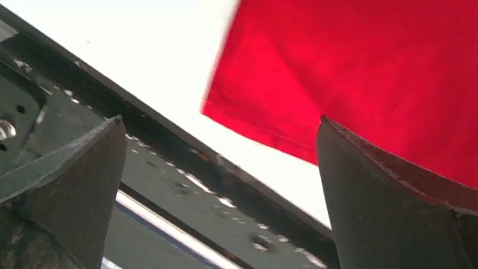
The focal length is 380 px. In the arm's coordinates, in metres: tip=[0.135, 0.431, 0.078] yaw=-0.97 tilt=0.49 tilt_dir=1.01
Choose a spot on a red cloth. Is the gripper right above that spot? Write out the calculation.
Red cloth: pixel (409, 32)
Where the gripper would land: (244, 66)
Error right in the image ≈ 0.081 m
Error up in the image ≈ 0.024 m
Image right, in the arm's axes = (cos(yaw), sin(yaw)) = (cos(-0.97), sin(-0.97)) = (0.565, -0.825)
Image up, in the arm's axes = (-sin(yaw), cos(yaw)) = (0.825, 0.565)
Move = error right × image right + error up × image up = 0.081 × (0.565, -0.825) + 0.024 × (0.825, 0.565) = (0.066, -0.053) m
Goal = tip + move = (0.135, 0.431) + (0.066, -0.053) = (0.201, 0.378) m
Length of the move = √(0.066² + (-0.053)²) = 0.085 m
Lined up (within 0.02 m)? 0.085 ≥ 0.02, so no
